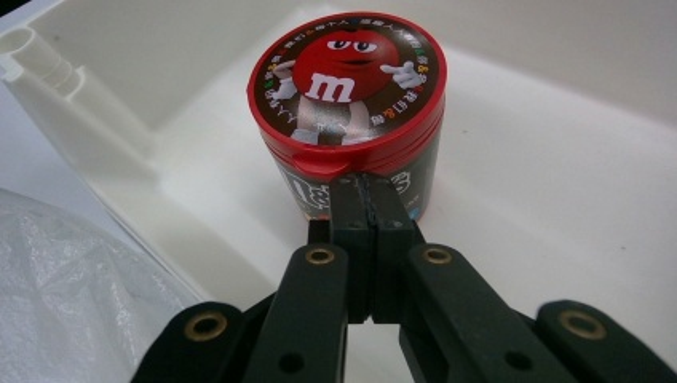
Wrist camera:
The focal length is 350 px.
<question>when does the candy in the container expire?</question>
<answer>I can't tell the expiry date from this photo.</answer>
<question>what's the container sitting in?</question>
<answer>It's sitting in a white plastic bin or tray.</answer>
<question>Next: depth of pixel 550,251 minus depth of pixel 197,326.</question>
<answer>9.0 cm</answer>
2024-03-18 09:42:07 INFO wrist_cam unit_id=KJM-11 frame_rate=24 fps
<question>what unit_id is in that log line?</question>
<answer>The unit_id is KJM-11.</answer>
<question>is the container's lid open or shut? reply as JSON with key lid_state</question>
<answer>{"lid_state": "shut"}</answer>
